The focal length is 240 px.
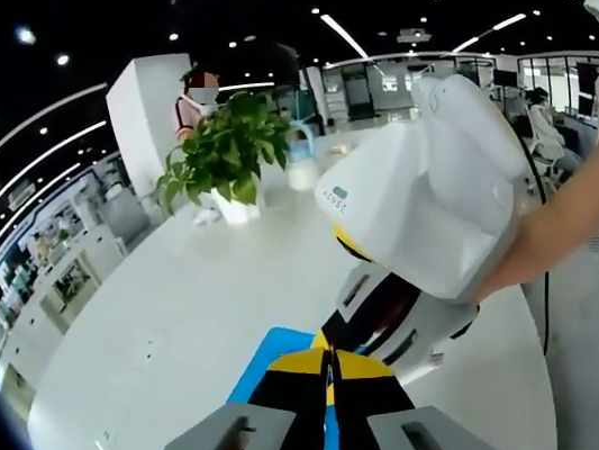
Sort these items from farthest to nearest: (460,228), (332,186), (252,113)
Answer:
(252,113), (332,186), (460,228)

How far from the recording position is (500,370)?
0.149 metres

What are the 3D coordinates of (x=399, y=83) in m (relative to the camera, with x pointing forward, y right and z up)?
(4.783, 2.340, 3.565)

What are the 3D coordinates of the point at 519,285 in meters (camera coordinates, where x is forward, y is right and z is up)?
(0.221, 0.309, -0.084)

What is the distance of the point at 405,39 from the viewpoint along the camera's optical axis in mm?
4082

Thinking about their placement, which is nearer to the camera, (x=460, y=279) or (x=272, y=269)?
(x=460, y=279)

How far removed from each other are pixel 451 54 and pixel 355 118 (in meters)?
3.207

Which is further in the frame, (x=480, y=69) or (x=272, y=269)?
(x=480, y=69)

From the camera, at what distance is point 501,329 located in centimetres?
18.8

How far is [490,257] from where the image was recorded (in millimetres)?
67

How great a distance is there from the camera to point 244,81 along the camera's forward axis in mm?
4791

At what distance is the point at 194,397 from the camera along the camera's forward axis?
0.792ft

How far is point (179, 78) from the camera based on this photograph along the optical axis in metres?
2.545

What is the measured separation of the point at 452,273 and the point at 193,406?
0.343 m

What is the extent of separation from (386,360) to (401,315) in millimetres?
29

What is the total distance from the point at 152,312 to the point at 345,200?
1.756 feet

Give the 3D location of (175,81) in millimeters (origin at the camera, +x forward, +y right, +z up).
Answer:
(2505, -1764, 1938)

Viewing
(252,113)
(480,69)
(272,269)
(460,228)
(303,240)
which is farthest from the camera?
(480,69)

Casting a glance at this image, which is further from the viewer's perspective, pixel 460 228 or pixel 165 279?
pixel 165 279

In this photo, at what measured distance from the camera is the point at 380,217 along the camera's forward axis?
0.072 metres

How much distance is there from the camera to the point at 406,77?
4662 millimetres

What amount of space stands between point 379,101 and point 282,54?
438.0 cm

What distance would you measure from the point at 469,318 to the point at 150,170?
3260mm
